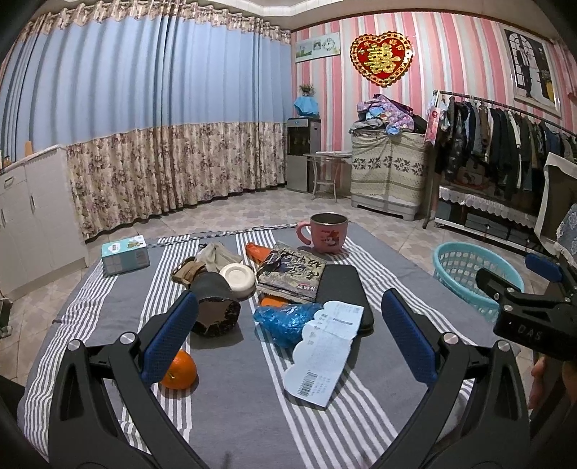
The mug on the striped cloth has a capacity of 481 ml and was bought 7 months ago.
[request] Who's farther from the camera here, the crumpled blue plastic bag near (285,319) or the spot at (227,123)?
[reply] the spot at (227,123)
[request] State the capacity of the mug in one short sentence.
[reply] The mug has a capacity of 481 ml.
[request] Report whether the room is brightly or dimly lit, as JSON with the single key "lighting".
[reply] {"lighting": "bright"}
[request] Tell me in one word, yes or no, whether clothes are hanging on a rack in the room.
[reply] Yes
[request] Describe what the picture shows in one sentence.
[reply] A gripper with black and blue parts reaches toward a striped cloth holding a mug, a small box, an orange round item and assorted packets, in a room with long curtains, a clothes rack and a red heart decoration on the wall.
